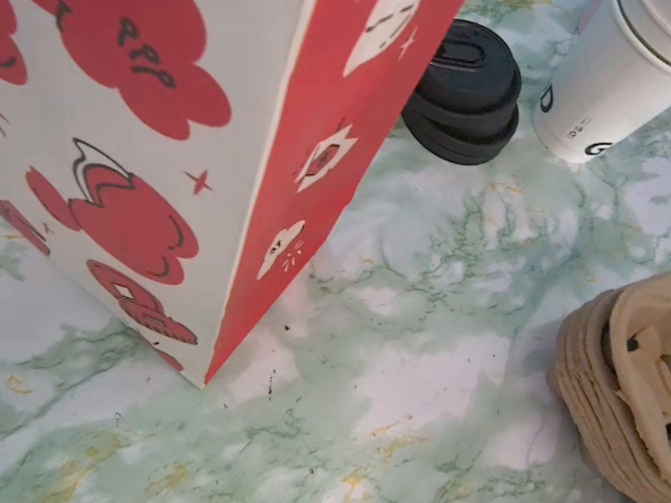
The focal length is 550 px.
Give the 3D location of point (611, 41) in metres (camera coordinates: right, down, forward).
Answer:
(0.172, -0.122, 0.333)

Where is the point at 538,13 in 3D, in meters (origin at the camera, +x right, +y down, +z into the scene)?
(0.184, -0.201, 0.483)

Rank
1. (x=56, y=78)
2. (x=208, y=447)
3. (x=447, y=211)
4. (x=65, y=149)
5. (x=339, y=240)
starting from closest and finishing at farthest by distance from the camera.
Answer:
(x=56, y=78) → (x=65, y=149) → (x=208, y=447) → (x=339, y=240) → (x=447, y=211)

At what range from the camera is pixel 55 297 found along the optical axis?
282 mm

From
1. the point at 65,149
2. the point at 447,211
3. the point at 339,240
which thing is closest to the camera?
the point at 65,149

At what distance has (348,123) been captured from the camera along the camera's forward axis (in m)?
0.170

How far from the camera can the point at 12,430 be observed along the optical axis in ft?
0.836

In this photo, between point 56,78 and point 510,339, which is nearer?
point 56,78

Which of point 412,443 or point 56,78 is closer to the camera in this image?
point 56,78

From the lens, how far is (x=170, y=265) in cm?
17.9

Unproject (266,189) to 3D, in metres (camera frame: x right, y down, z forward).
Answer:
(-0.016, -0.014, 0.133)

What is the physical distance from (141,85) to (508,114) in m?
0.312

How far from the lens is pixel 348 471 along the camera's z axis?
0.935 feet

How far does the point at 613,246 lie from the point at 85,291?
351 millimetres

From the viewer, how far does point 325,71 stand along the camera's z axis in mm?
113

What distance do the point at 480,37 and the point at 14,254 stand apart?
0.313 meters

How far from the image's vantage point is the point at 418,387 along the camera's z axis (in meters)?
0.313

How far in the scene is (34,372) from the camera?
0.266 metres

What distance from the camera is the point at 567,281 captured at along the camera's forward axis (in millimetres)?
371

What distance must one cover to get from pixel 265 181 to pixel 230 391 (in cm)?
18.3

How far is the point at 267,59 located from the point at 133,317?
0.562 feet

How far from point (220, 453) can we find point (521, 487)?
0.550 feet

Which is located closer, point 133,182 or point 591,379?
point 133,182
